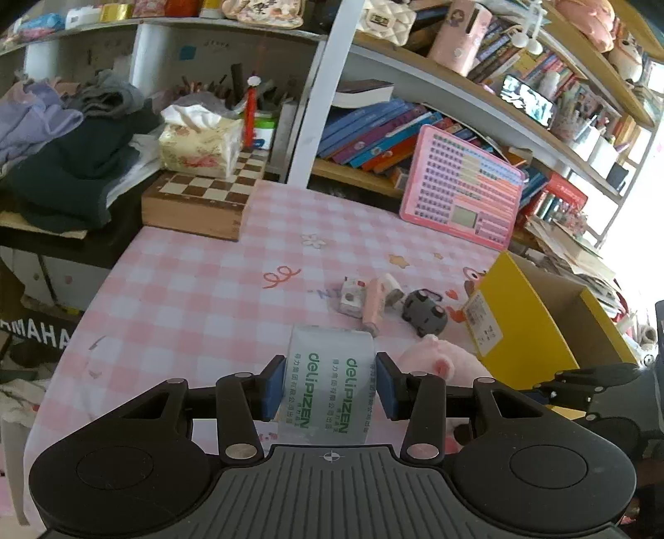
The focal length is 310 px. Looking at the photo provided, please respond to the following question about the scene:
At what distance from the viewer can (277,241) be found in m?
0.427

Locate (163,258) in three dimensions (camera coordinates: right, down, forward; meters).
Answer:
(-0.205, -0.033, 0.334)

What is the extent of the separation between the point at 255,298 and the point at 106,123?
38.2cm

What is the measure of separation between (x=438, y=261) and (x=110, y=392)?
1.718 ft

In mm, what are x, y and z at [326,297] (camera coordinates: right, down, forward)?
(-8, 14, 372)

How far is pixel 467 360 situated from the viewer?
20.6cm

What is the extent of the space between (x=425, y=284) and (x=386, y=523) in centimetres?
44.7

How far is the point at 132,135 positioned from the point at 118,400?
41.0 cm

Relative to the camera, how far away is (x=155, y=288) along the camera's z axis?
11.72 inches

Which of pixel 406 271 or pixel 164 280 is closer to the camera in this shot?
pixel 164 280

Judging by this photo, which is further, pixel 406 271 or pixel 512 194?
pixel 512 194

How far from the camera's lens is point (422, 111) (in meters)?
0.580

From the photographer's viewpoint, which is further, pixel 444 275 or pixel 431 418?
pixel 444 275

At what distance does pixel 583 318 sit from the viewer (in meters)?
0.410

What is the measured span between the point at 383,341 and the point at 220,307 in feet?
0.598

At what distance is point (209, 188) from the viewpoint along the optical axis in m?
0.392

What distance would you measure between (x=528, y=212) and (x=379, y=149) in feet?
1.571

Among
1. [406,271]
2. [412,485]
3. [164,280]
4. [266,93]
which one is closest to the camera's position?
[412,485]

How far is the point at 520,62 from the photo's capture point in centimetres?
48.0

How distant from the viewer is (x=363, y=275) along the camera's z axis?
42.9cm

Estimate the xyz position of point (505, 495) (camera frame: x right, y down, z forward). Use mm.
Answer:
(33, 40, 42)

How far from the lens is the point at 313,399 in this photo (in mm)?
128

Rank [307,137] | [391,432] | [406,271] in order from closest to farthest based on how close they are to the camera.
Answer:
[391,432], [406,271], [307,137]
